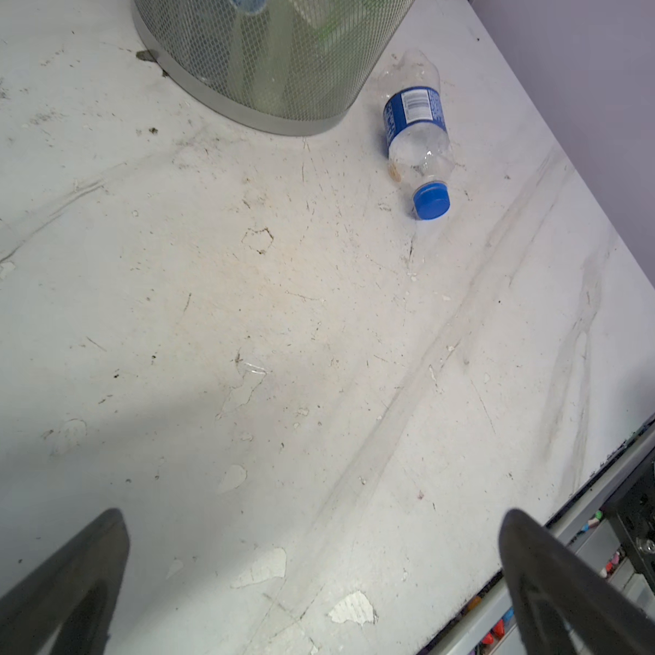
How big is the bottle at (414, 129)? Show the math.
True size ≈ 16.1 cm
Edge pixels: (402, 56), (430, 219)
Size in the image = √((430 − 402)² + (219 − 56)²) = 165 px
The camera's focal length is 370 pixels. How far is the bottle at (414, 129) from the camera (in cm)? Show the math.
Distance from the camera = focal length × true size / size in the image = 370 × 16.1 / 165 = 36.1 cm
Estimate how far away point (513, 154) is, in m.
0.50
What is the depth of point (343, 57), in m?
0.28
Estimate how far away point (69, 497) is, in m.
0.17
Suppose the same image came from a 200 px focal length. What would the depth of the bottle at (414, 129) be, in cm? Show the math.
Distance from the camera = focal length × true size / size in the image = 200 × 16.1 / 165 = 19.5 cm
